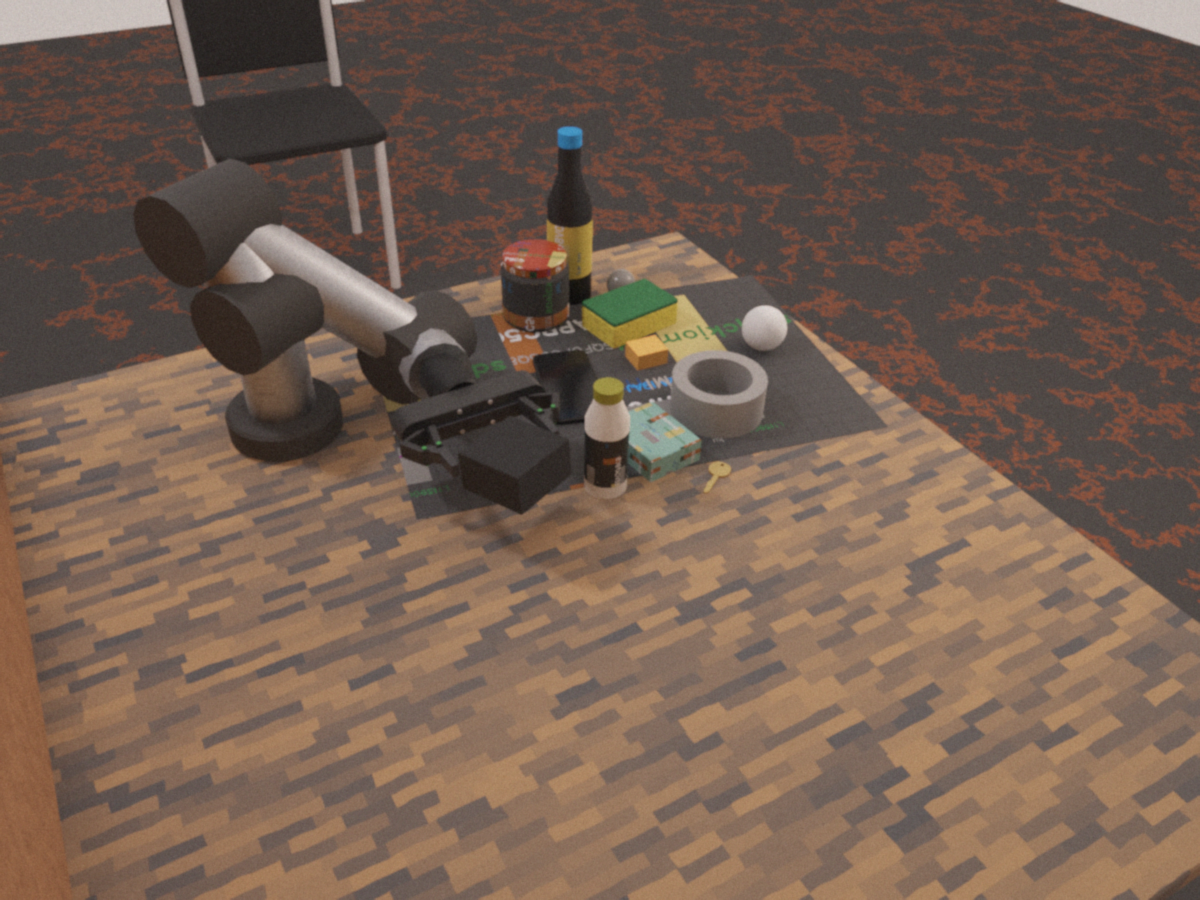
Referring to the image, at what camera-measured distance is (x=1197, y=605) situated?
1.992 meters

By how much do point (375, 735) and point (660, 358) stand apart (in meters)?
0.611

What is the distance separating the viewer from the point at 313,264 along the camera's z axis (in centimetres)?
104.5

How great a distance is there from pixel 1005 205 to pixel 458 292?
2633 mm

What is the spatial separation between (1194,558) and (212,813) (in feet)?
6.651

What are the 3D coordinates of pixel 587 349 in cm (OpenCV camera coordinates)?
(-1.6, -12.9, 128.9)

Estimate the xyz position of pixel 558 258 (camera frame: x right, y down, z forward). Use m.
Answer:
(-0.053, -0.243, 1.279)

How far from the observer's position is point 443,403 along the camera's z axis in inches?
40.57

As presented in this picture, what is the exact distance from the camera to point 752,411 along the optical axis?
1.141 meters

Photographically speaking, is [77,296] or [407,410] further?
[77,296]

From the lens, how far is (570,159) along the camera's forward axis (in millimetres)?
1260

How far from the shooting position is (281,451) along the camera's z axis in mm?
1089

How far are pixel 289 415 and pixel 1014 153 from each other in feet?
11.324

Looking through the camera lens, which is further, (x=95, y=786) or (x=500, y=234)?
(x=500, y=234)

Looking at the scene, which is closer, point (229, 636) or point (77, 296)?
point (229, 636)

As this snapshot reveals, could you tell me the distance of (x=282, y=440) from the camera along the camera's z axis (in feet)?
3.546

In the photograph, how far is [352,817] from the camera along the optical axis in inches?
30.39

